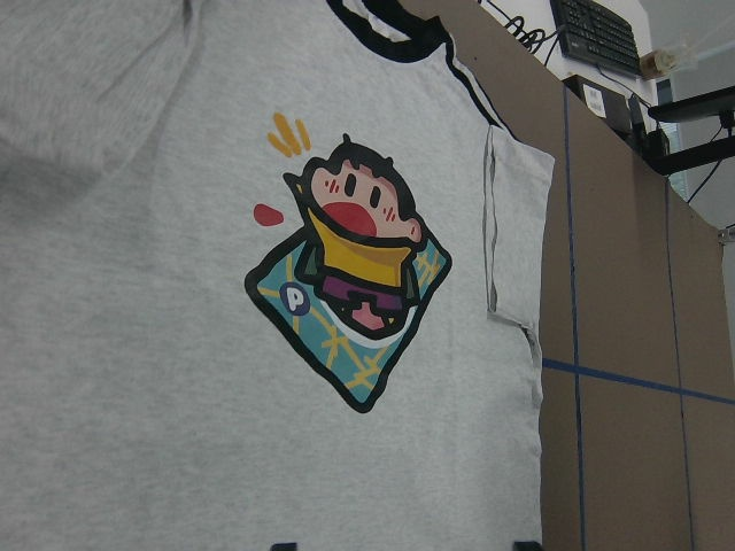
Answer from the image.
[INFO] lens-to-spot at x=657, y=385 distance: 84.3 centimetres
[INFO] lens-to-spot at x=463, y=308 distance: 50.1 centimetres
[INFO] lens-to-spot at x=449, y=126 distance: 52.6 centimetres
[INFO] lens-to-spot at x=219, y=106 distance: 34.5 centimetres
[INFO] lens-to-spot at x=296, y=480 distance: 34.5 centimetres
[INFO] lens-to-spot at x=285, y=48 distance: 39.1 centimetres
